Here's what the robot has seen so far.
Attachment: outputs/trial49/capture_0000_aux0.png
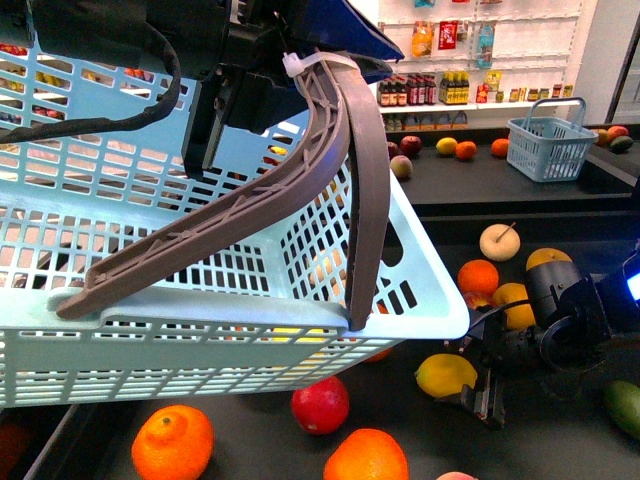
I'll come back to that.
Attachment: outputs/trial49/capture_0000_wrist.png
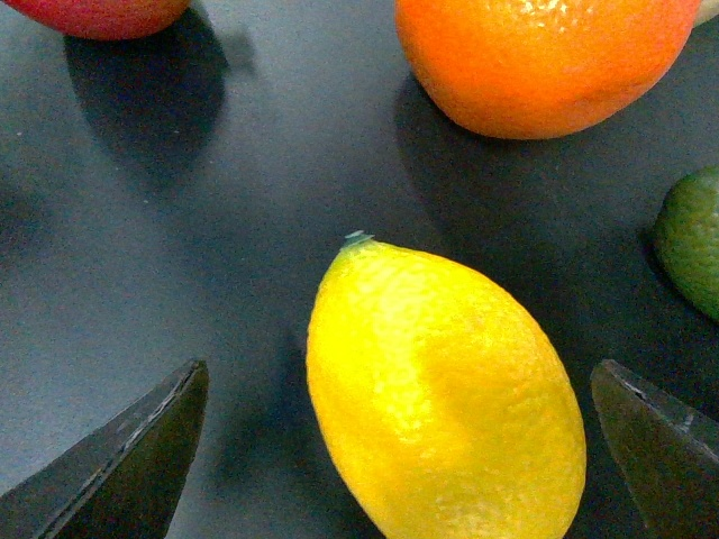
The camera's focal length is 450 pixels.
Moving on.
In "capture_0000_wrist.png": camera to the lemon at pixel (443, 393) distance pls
Approximately 8.8 centimetres.
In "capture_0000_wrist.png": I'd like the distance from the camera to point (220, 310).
Roughly 15.2 centimetres.
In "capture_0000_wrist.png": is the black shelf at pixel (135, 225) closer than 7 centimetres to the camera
no
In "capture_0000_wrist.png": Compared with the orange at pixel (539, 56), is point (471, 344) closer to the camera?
yes
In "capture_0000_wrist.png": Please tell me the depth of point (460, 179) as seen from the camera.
I'd say 17.9 centimetres.
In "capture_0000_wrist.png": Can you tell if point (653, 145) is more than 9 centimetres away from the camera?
yes
